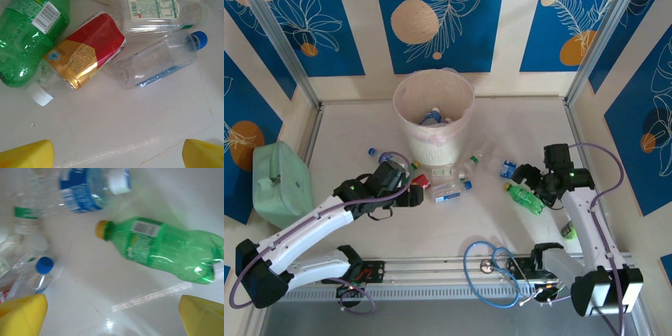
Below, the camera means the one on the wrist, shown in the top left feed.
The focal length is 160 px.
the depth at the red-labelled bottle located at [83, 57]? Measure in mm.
180 millimetres

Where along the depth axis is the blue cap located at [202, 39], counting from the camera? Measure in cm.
25.3 centimetres

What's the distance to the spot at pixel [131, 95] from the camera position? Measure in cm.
25.6 centimetres

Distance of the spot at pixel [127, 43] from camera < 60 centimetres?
yes

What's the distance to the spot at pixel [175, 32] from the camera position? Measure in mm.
238 millimetres

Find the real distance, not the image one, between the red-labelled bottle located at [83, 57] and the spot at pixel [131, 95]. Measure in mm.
110 millimetres

